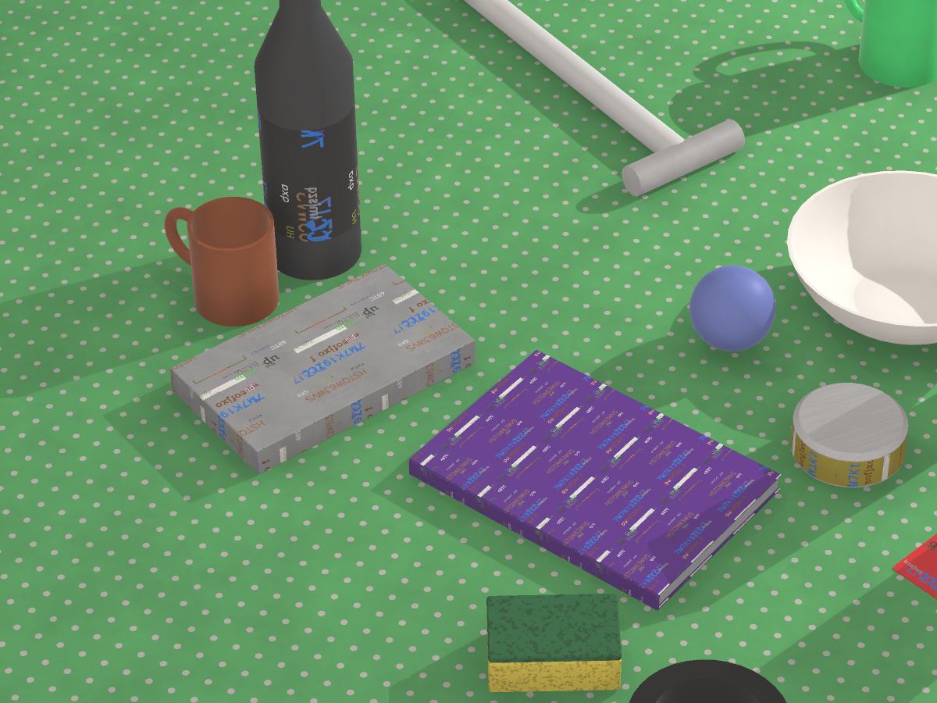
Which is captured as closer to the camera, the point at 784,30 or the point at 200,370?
the point at 200,370

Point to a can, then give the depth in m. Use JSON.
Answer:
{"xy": [849, 435], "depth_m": 2.095}

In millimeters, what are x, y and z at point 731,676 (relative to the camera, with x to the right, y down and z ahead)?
(175, 217, 1901)

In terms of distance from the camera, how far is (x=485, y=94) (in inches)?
97.47

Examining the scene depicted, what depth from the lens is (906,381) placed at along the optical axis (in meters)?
2.191

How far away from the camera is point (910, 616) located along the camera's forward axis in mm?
2006

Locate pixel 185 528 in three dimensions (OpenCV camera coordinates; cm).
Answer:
(-20.6, 12.9, 208.0)

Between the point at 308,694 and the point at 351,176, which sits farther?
the point at 351,176

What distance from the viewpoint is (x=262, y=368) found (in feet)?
7.132

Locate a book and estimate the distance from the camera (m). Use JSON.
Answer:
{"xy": [596, 478], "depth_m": 2.093}

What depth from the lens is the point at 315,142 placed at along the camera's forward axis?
2.200m

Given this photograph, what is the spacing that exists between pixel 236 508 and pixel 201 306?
0.221 meters

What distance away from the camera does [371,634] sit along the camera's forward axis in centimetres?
199.9

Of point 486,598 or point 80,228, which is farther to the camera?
point 80,228

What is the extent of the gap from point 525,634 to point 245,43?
789 millimetres

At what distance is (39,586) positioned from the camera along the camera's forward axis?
203.8 centimetres

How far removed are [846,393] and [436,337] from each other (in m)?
0.318

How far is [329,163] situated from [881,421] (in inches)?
18.56

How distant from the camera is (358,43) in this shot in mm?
2536
